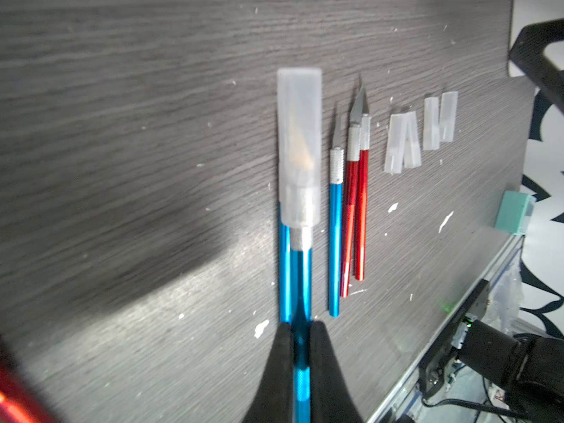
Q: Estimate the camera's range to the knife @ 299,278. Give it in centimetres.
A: ~8.9 centimetres.
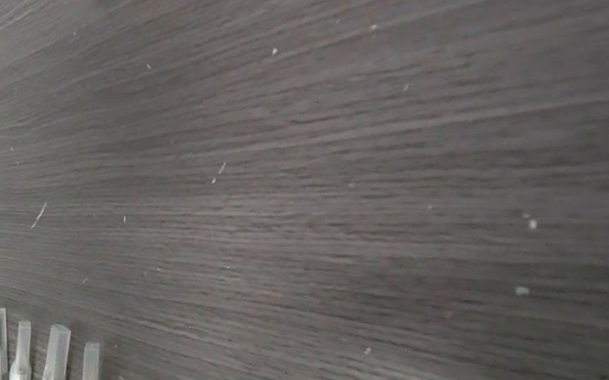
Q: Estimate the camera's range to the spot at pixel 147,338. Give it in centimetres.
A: ~19.5 centimetres.
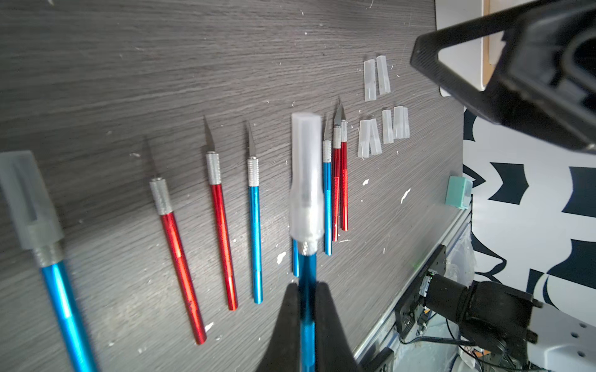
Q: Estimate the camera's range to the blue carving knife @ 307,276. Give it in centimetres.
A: ~6.8 centimetres.
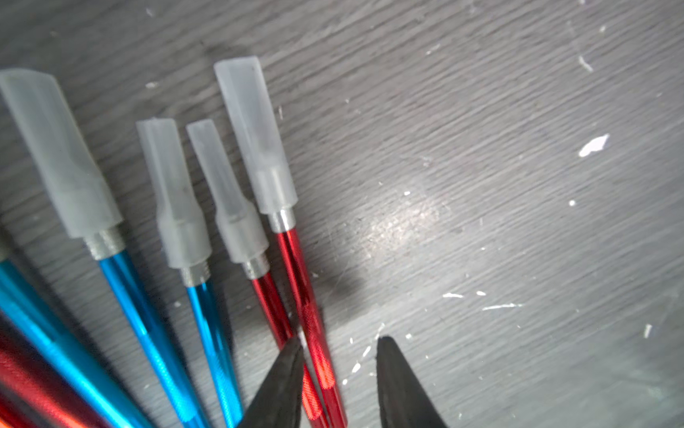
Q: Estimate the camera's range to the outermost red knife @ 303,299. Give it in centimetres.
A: ~9.7 centimetres.
